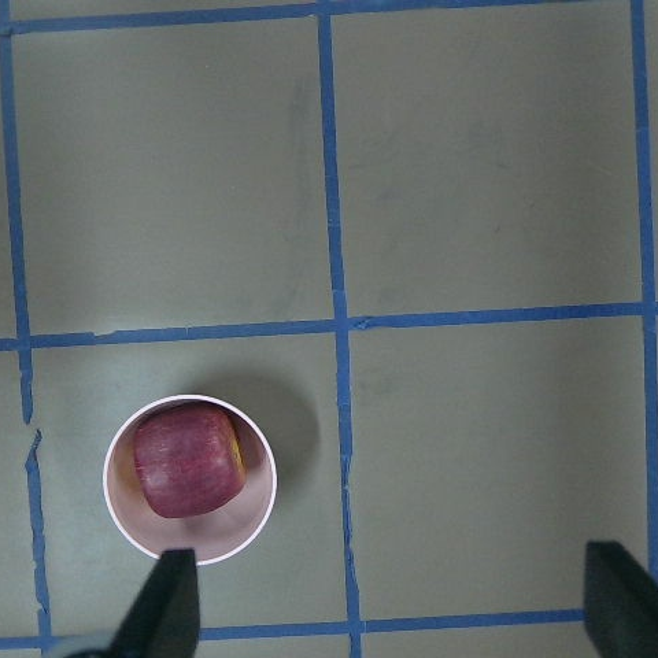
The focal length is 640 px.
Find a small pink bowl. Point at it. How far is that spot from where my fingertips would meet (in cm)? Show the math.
Where the fingertips would meet: pixel (387, 560), depth ≈ 16.0 cm
Small pink bowl: pixel (220, 533), depth ≈ 46.8 cm
Forward = object depth − fingertip depth = 46.8 − 16.0 = 30.8 cm
Right of the fingertips ≈ -10.0 cm
Down from the fingertips ≈ 9.1 cm
Distance = √(forward² + right² + down²) = √(30.8² + (-10.0)² + 9.1²) = 33.6 cm
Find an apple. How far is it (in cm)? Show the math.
Pixel: (187, 448)
Edges: (174, 407), (201, 513)
Span in the image = √((201 − 174)² + (513 − 407)²) = 109 px
Physical span ≈ 7.8 cm
Depth = focal length × physical span ÷ span in the image = 640 × 7.8 ÷ 109 = 45.8 cm
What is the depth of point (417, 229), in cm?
48.2
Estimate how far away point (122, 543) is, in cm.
49.8
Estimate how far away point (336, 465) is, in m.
0.49
